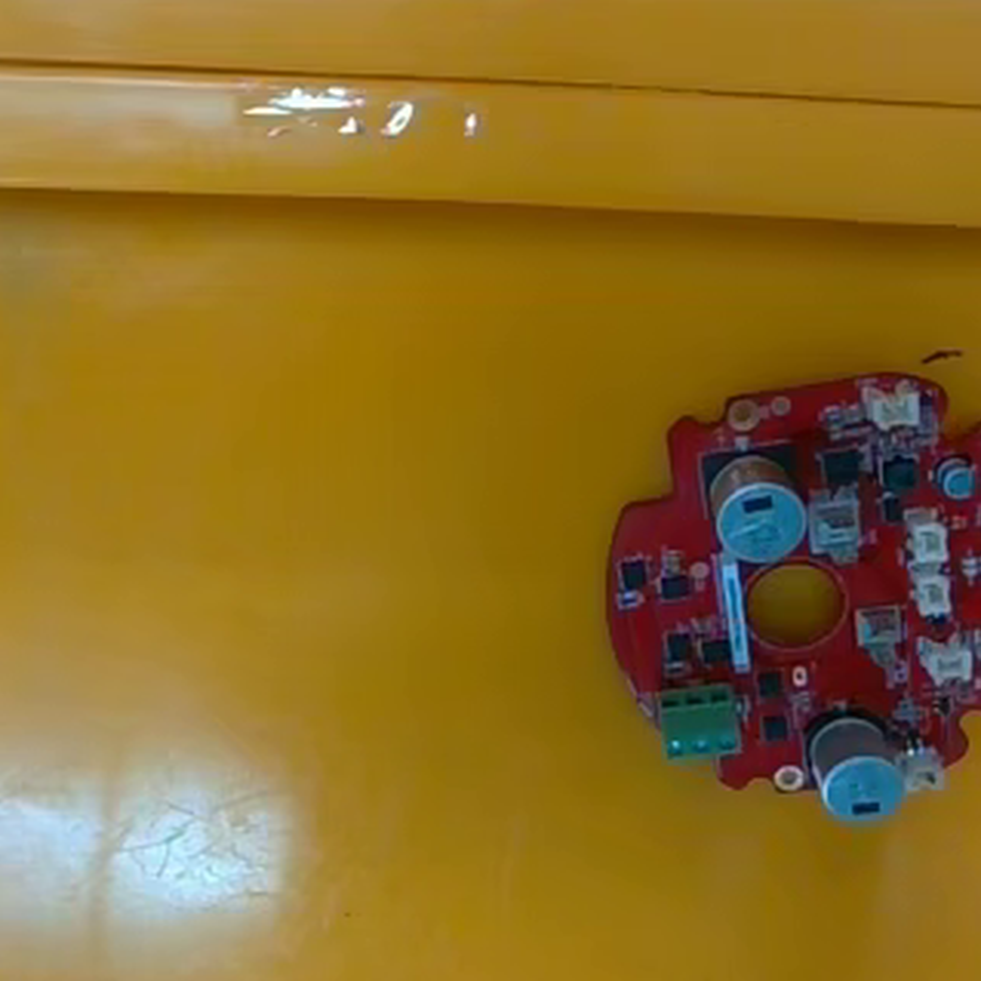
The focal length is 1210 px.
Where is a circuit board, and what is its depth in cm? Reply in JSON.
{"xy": [939, 576], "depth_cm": 23.1}
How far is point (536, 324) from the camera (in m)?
0.230
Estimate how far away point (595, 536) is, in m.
0.246
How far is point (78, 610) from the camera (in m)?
0.250
